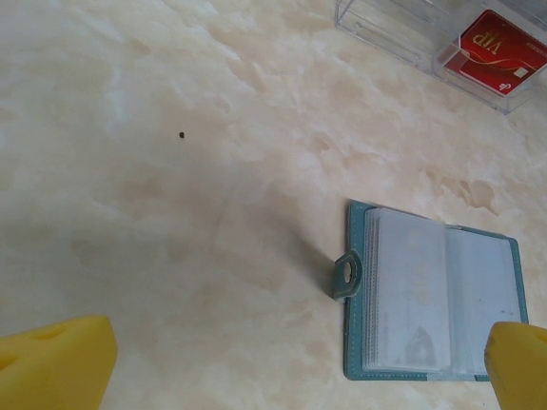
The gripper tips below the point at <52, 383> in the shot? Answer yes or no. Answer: No.
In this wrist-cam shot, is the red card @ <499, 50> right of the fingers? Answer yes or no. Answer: Yes.
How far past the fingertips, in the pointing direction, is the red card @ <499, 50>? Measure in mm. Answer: 263 millimetres.
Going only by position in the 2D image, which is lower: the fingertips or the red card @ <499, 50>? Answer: The fingertips.
